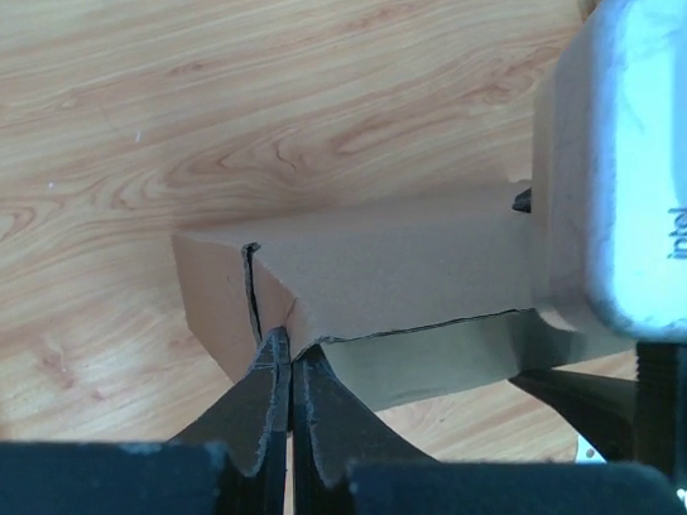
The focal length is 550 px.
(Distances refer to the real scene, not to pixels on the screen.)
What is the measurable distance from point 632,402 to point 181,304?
10.78 inches

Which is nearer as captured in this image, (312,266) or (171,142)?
(312,266)

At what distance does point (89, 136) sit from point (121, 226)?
62mm

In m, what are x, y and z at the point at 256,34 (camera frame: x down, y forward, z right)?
(-0.156, 0.384, -0.062)

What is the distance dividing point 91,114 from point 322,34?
0.17 m

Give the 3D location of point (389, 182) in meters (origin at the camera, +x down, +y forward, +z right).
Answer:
(-0.055, 0.408, 0.033)

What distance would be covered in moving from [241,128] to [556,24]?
270 mm

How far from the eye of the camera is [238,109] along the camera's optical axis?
378mm

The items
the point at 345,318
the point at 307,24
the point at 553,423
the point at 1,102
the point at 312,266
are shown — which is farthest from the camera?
the point at 553,423

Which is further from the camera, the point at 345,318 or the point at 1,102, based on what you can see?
the point at 1,102

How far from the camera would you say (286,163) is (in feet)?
1.26

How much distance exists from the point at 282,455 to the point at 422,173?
363 mm

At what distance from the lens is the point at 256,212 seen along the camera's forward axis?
0.38 meters

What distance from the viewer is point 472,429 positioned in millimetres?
416

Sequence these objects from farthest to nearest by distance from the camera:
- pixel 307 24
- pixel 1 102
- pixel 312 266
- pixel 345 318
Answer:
pixel 307 24, pixel 1 102, pixel 312 266, pixel 345 318

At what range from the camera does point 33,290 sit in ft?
1.09

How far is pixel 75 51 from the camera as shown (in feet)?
1.14

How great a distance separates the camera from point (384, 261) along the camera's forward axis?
192mm

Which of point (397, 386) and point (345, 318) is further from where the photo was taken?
point (397, 386)

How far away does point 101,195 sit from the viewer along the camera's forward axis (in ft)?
1.14

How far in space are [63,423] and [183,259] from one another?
134 mm

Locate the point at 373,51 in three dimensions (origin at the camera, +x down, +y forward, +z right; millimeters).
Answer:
(-151, 409, 21)

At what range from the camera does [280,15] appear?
0.39 meters
